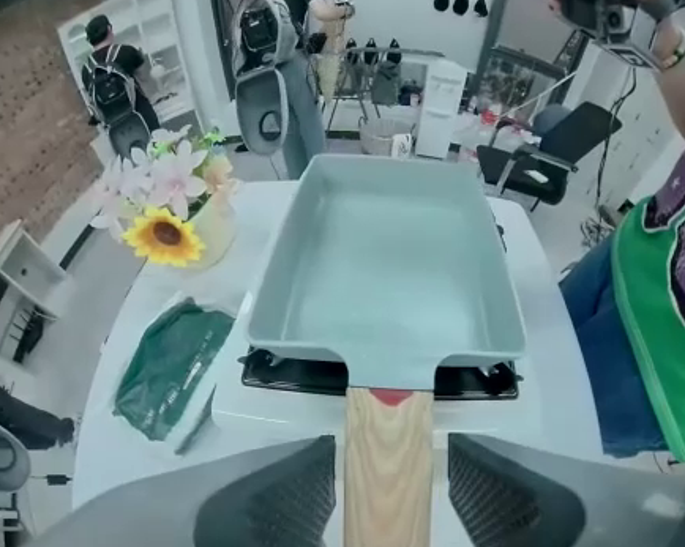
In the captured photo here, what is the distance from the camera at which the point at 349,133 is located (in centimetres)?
239.3

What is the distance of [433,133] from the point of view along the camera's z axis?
1935 millimetres

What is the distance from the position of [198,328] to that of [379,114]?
249.4 centimetres

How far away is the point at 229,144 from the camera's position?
276.3 cm

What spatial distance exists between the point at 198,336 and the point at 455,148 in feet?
8.67

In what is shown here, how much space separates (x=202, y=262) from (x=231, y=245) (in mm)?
56

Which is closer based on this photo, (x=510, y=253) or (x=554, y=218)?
(x=510, y=253)

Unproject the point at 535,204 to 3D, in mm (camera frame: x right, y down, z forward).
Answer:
(1488, -630, 1518)

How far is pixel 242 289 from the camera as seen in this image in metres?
0.33

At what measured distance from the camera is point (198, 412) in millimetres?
210

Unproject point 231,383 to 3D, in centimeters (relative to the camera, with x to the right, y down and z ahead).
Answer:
(-8.8, 8.0, 16.9)

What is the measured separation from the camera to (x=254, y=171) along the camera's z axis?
2.23 m

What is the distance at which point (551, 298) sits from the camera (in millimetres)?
266

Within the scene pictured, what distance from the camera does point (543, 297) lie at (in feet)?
0.89

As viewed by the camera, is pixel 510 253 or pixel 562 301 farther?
pixel 510 253

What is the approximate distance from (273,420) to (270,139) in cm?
141.2

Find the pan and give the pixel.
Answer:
(385, 260)

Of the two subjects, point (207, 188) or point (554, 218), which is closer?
point (207, 188)
